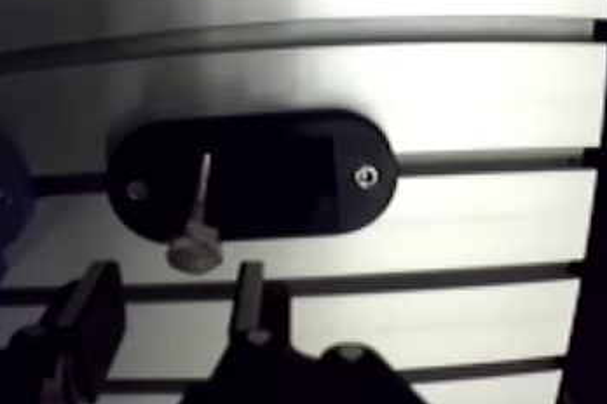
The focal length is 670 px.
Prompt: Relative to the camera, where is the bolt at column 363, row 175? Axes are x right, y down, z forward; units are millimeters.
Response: (23, -16, 230)

